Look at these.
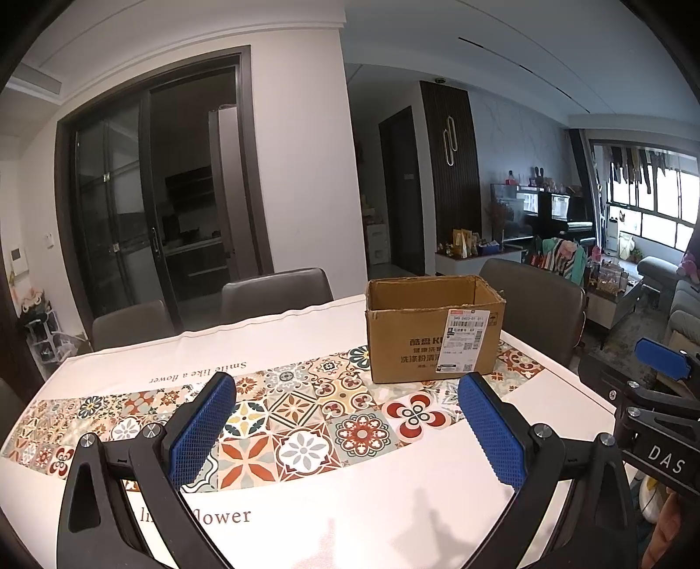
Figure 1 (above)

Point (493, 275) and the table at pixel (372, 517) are 0.7 m apart.
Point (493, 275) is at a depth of 0.7 m.
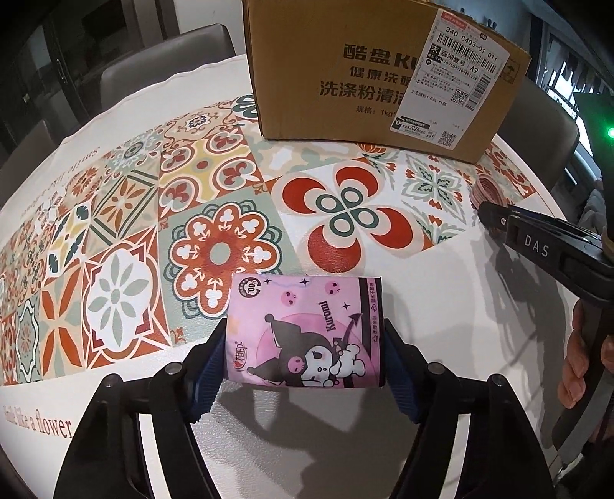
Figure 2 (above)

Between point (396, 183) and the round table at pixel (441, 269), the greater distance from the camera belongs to point (396, 183).
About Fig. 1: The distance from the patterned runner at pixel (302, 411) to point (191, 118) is 3.7 m.
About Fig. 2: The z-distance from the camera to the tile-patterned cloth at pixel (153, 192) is 0.2 m.
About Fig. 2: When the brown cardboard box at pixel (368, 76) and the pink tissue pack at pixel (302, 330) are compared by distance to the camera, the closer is the pink tissue pack.
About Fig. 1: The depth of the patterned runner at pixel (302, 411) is 0.4 m.
